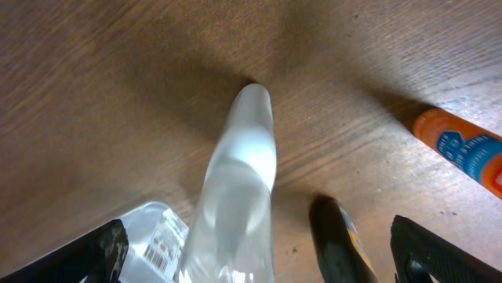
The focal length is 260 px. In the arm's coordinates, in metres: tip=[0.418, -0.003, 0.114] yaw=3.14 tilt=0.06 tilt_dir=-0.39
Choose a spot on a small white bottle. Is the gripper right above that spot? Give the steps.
Small white bottle: pixel (227, 255)
Spot straight below the gripper: (248, 234)
Offset right in the picture ≈ -0.006 m
Offset up in the picture ≈ 0.001 m
Picture right, in the arm's axes = (cos(yaw), sin(yaw)) = (cos(3.14), sin(3.14)) = (-1.000, 0.002)
Picture up, in the arm's axes = (-sin(yaw), cos(yaw)) = (-0.002, -1.000)
Move = offset right * picture right + offset up * picture up = -0.006 * (-1.000, 0.002) + 0.001 * (-0.002, -1.000) = (0.006, -0.001) m
New position = tip + move = (0.418, -0.003) + (0.006, -0.001) = (0.424, -0.004) m
Length of the move = sqrt(0.006^2 + (-0.001)^2) = 0.006 m
Lined up (within 0.02 m)? 0.006 < 0.02, so yes
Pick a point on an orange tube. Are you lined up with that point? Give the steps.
Orange tube: pixel (469, 145)
Spot straight below the gripper: (248, 234)
Offset right in the picture ≈ 0.126 m
Offset up in the picture ≈ 0.009 m
Picture right, in the arm's axes = (cos(yaw), sin(yaw)) = (cos(3.14), sin(3.14)) = (-1.000, 0.002)
Picture up, in the arm's axes = (-sin(yaw), cos(yaw)) = (-0.002, -1.000)
Move = offset right * picture right + offset up * picture up = 0.126 * (-1.000, 0.002) + 0.009 * (-0.002, -1.000) = (-0.126, -0.009) m
New position = tip + move = (0.418, -0.003) + (-0.126, -0.009) = (0.292, -0.012) m
Length of the move = sqrt((-0.126)^2 + (-0.009)^2) = 0.126 m
Lined up (within 0.02 m)? 0.126 >= 0.02, so no
